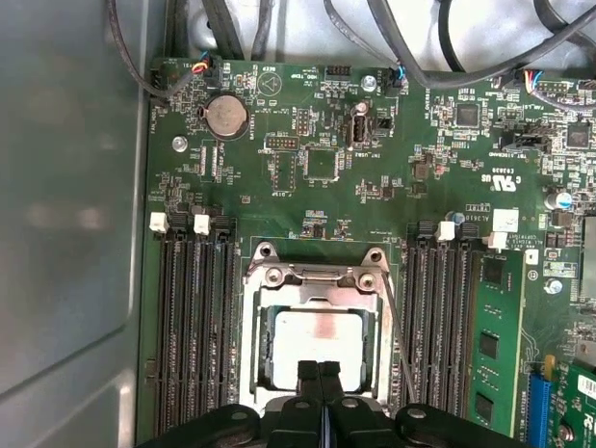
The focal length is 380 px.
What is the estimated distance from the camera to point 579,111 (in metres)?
0.196

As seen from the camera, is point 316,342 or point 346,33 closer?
point 346,33

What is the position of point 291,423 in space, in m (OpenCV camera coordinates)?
(-0.002, 0.053, 0.100)

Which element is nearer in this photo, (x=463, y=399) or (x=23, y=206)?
(x=23, y=206)

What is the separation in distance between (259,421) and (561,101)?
210 millimetres

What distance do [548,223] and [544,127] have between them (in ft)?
0.161

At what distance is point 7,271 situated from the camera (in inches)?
4.18

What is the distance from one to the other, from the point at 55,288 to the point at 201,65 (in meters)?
0.111

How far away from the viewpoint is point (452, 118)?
0.196 meters

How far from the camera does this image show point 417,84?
0.643 feet

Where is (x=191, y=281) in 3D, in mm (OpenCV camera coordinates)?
(-54, 29, 191)

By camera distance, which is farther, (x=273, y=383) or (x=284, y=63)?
(x=284, y=63)

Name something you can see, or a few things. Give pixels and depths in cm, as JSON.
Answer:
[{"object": "locking lever", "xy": [392, 301], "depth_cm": 18.4}, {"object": "cpu cover", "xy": [320, 275], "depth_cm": 18.9}]

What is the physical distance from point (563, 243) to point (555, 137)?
2.16 inches

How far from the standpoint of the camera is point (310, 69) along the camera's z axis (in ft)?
0.642

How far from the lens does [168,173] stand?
7.65 inches

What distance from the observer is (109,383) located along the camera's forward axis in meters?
0.169

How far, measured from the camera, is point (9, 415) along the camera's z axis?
0.109m
